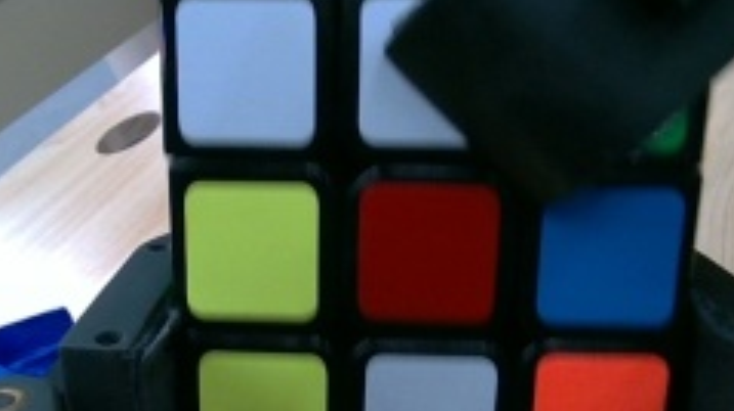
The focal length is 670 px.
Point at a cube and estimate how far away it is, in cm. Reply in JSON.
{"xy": [428, 271], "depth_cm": 7.5}
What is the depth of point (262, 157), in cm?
7.4
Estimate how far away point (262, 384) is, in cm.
8.0
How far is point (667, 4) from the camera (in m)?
0.055
